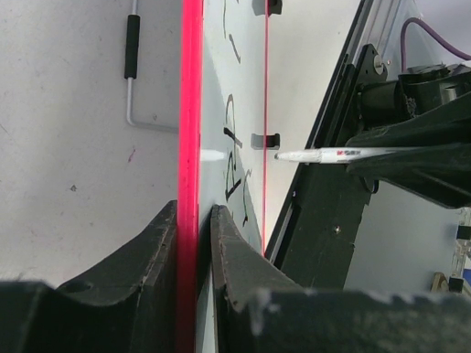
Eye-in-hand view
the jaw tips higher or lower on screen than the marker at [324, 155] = lower
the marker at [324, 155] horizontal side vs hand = right
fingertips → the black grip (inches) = 9.3
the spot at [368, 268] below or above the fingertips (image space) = below
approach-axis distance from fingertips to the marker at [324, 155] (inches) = 3.6
